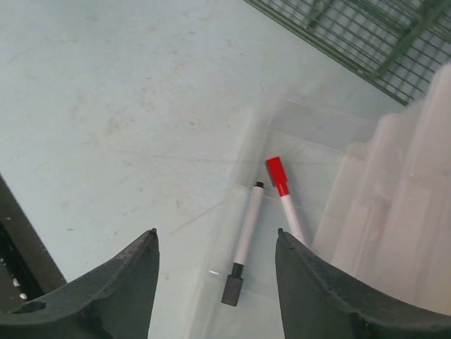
The approach depth from the fingertips to the red marker at (274, 164) is about 0.128 metres.
Measured against the claw, the red marker at (274, 164) lies right.
